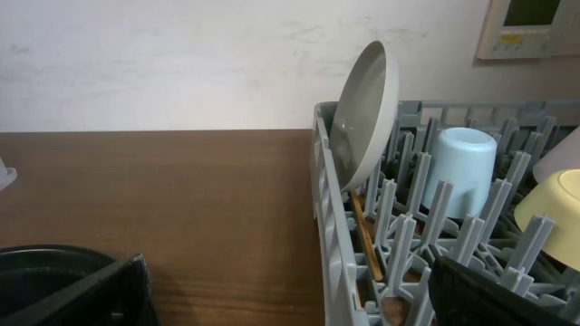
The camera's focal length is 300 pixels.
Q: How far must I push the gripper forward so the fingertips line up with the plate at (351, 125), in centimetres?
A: 32.5
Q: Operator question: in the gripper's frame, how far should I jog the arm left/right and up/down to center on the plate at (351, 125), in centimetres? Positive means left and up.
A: [-8.7, -5.3]
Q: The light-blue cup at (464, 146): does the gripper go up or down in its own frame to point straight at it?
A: down
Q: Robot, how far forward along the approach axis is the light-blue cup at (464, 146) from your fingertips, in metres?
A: 0.210
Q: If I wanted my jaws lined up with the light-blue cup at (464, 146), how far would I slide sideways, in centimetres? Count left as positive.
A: -18.1
